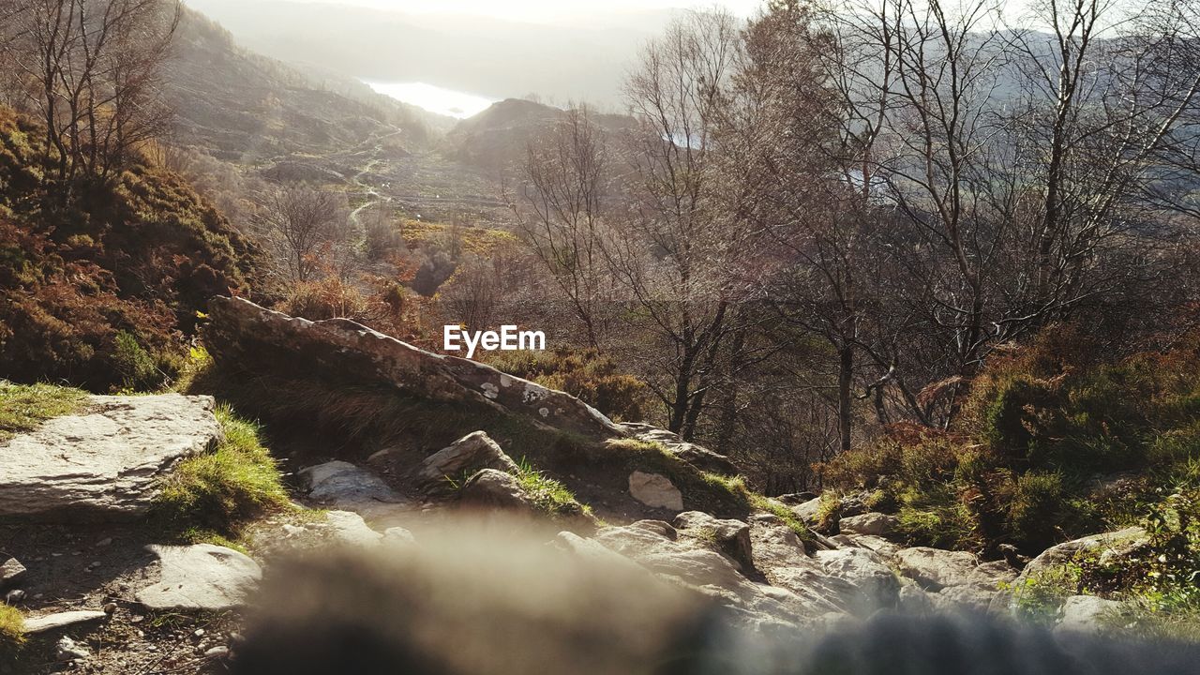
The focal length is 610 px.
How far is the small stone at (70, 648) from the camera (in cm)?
228.3
